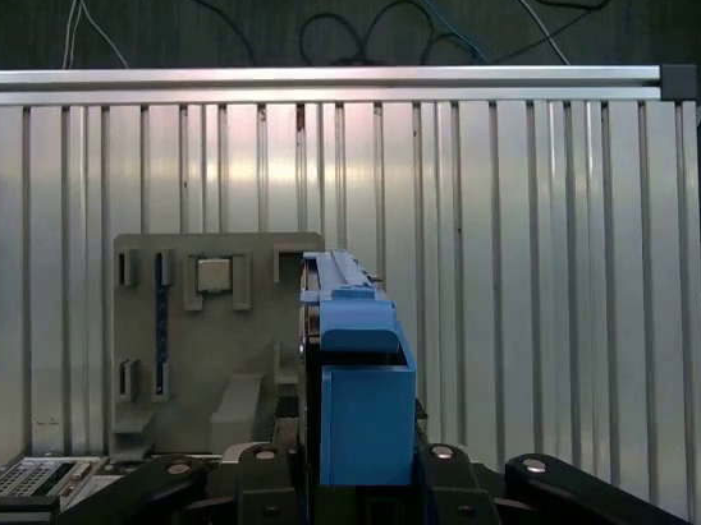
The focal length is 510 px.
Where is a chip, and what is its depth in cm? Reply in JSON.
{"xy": [212, 275], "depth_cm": 49.8}
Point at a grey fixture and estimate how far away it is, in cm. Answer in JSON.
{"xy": [182, 360], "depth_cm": 50.4}
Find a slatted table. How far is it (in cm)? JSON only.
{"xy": [519, 231], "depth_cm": 52.5}
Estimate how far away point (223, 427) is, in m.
0.367
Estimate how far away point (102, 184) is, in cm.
51.8
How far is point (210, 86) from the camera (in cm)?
52.6
